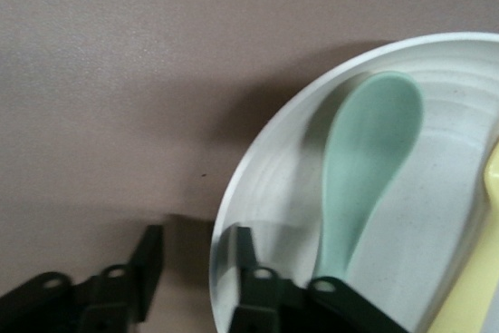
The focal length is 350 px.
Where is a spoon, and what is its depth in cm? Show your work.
Position in the image: (375, 128)
Endpoints: (320, 238), (402, 74)
Apparent size = √((402 − 320)² + (238 − 74)²) = 183 px
Physical size ≈ 7.9 cm
Distance from the camera = focal length × physical size ÷ apparent size = 350 × 7.9 ÷ 183 = 15.1 cm
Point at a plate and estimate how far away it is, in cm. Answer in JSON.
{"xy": [419, 234], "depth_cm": 17.0}
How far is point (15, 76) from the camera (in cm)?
16.0
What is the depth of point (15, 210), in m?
0.168
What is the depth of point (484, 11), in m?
0.159
